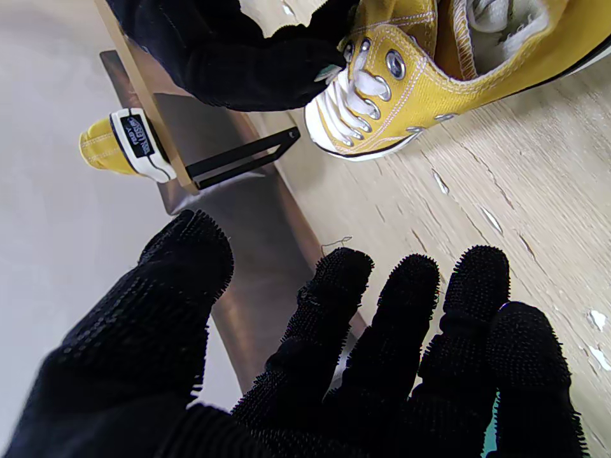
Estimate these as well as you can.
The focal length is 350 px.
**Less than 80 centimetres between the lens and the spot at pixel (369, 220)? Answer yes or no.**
yes

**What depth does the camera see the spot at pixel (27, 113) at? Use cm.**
66.8 centimetres

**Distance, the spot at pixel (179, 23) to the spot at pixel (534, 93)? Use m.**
0.142 metres

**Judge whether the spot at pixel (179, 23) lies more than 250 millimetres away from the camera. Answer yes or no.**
no

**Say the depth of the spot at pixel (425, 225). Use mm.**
258 millimetres

